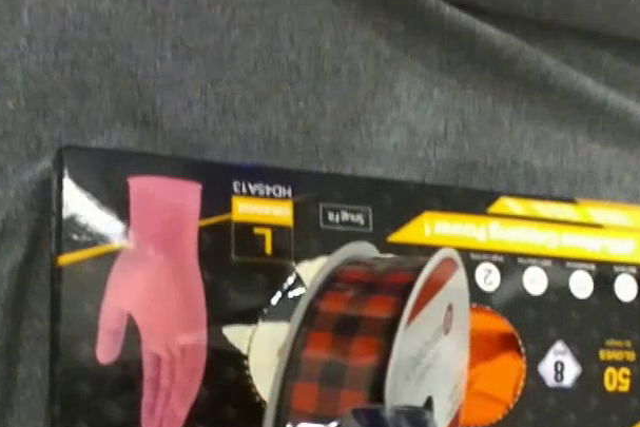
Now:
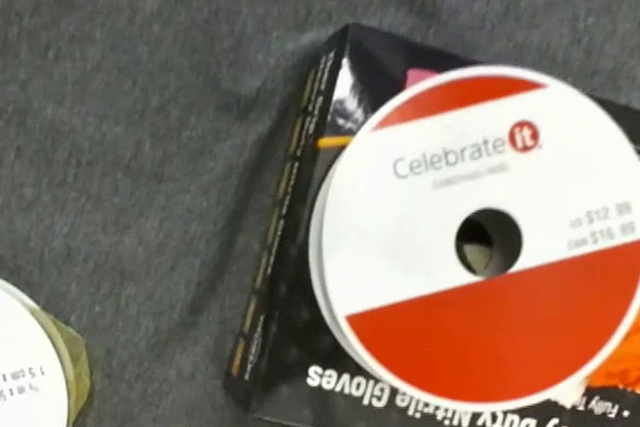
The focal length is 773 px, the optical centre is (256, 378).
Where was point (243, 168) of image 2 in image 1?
[6, 299]
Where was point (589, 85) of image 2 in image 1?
[316, 160]
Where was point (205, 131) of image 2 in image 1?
out of view
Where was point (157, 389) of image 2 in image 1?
out of view
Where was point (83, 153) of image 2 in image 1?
out of view
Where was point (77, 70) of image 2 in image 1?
out of view
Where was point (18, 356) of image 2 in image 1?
out of view
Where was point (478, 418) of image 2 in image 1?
out of view
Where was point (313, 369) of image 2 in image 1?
out of view
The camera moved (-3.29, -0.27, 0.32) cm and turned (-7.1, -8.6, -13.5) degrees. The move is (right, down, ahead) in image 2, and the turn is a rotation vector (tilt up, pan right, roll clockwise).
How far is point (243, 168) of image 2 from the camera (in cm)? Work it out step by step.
In image 1: (6, 299)
Lens distortion: small
Corrected for the turn = (6, 299) rotated by (7.1, 8.6, 13.5) degrees = (160, 163)
Disparity in x = 160 - 243 = -83 px
Pixels from centre = 160 - 256 = -96 px
Depth = (focal length * move right - pixels from centre * move ahead) / disparity = (773 * (-3.29) - (-96) * 0.32) / (-83) = (-2543.17 - (-30.72)) / (-83) = -2512.45 / (-83) = 30.3 cm
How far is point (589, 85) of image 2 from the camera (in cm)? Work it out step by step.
In image 1: (316, 160)
Lens distortion: small
Corrected for the turn = (316, 160) rotated by (7.1, 8.6, 13.5) degrees = (505, 81)
Disparity in x = 505 - 589 = -84 px
Pixels from centre = 505 - 256 = 249 px
Depth = (focal length * move right - pixels from centre * move ahead) / disparity = (773 * (-3.29) - 249 * 0.32) / (-84) = (-2543.17 - 79.68) / (-84) = -2622.85 / (-84) = 31.2 cm
